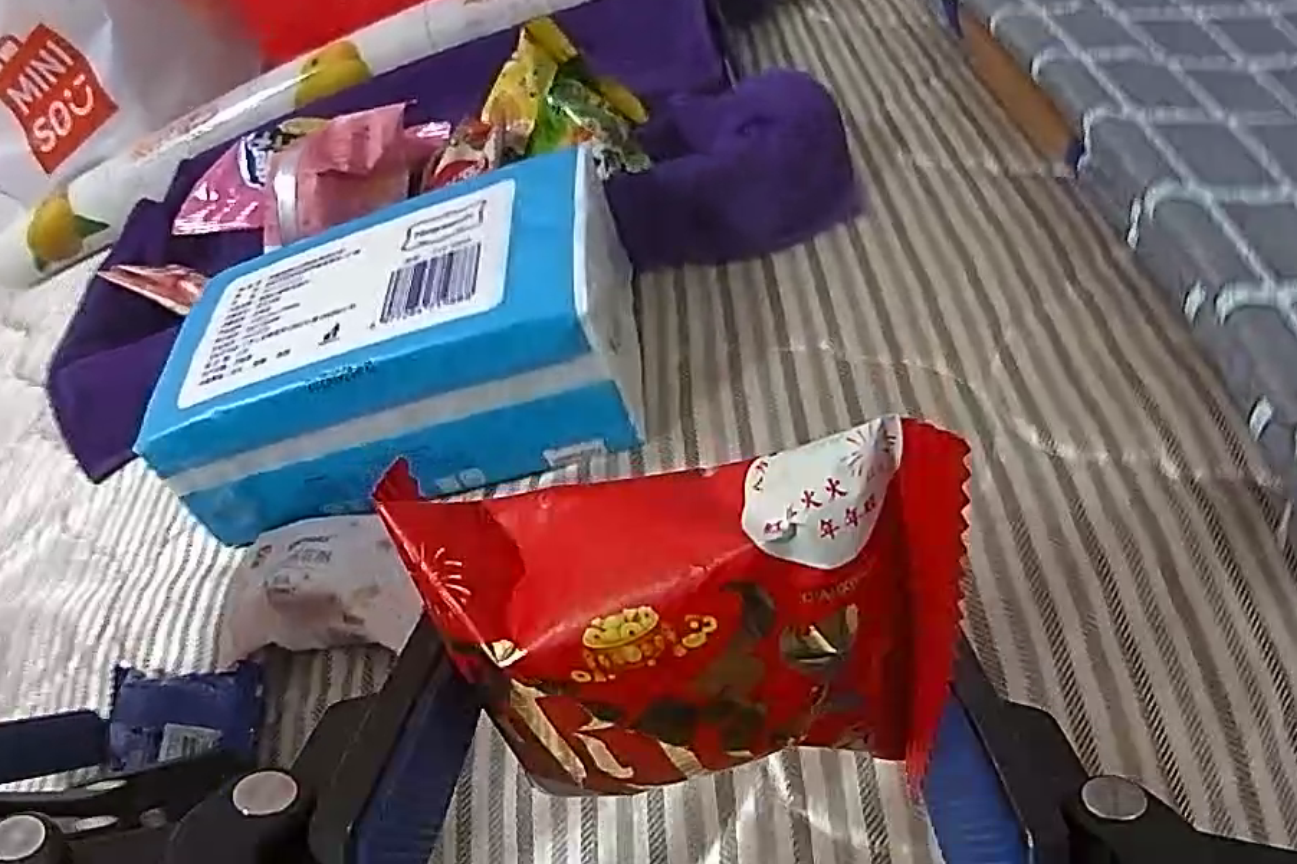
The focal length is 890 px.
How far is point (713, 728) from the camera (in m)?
0.098
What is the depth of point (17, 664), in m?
0.263
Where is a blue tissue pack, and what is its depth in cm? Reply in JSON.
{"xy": [453, 329], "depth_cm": 22.4}
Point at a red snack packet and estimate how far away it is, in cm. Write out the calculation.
Location: (692, 621)
Opposite edges: (431, 615), (958, 598)
Span in pixels = sqrt((958 - 431)**2 + (615 - 598)**2) = 527 px
True span ~ 5.8 cm
Distance from the camera = focal length * true span / span in pixels = 890 * 5.8 / 527 = 9.8 cm
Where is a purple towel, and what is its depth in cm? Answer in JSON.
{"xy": [764, 180], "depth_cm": 29.2}
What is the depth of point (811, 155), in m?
0.294
